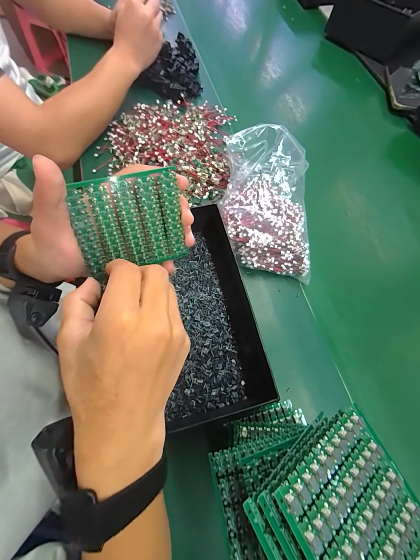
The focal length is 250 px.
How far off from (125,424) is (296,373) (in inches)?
10.07

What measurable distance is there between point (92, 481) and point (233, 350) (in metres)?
0.184

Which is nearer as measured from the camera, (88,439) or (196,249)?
(88,439)

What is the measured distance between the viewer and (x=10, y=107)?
1.231ft

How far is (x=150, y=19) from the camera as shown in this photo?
1.384 feet

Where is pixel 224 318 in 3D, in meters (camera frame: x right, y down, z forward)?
(0.018, 0.046, 0.317)

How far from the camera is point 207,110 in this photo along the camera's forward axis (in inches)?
19.48

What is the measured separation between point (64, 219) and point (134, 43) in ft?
1.535

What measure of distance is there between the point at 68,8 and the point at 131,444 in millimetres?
856

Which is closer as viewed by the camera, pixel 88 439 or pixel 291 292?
pixel 88 439

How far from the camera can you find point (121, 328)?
14.1cm

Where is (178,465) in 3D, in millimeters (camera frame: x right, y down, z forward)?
(-36, 215, 307)

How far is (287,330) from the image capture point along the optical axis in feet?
1.202

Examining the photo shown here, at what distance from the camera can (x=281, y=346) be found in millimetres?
355

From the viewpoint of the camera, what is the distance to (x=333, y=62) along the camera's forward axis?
2.031 feet

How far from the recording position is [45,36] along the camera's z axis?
1.325 m

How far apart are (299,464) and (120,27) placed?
2.103ft

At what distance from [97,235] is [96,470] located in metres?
0.157

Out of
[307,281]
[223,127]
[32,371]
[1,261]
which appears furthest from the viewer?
[223,127]

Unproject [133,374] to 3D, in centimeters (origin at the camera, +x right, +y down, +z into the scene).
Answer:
(-4.4, 5.4, 14.8)

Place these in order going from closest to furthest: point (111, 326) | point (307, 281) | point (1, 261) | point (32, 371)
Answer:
1. point (111, 326)
2. point (1, 261)
3. point (32, 371)
4. point (307, 281)

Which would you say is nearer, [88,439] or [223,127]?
[88,439]

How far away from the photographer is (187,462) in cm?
30.7
